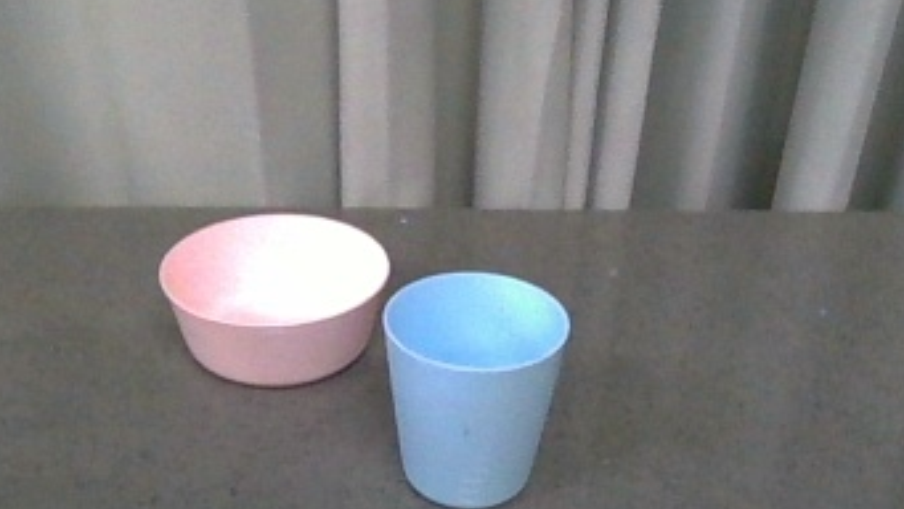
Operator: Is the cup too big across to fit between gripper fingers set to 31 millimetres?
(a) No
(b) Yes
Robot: b
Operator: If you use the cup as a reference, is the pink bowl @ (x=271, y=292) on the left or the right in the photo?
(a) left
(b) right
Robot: a
